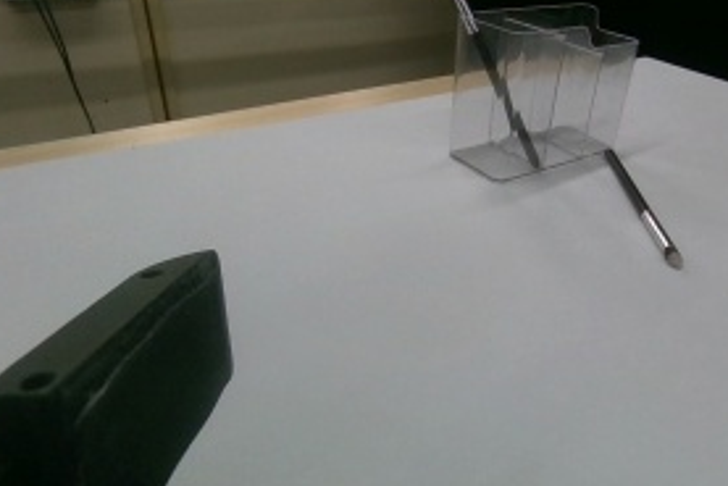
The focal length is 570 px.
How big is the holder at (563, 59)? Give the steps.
Real size ≈ 11.7 cm
Edges: (544, 6), (544, 166)
Size in pixels = 166 − 6 = 160 px
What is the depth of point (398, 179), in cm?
38.2
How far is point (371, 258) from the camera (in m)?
0.302
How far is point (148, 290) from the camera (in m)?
0.073
